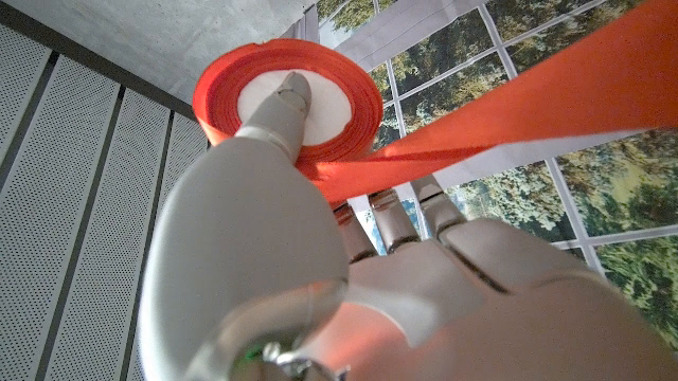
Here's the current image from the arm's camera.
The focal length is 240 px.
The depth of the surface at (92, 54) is 38.3 in.
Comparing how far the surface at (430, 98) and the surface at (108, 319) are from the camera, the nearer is the surface at (430, 98).
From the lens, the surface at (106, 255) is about 33.8 in away.
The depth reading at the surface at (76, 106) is 35.2 in.
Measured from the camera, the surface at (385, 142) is 20.4 in away.
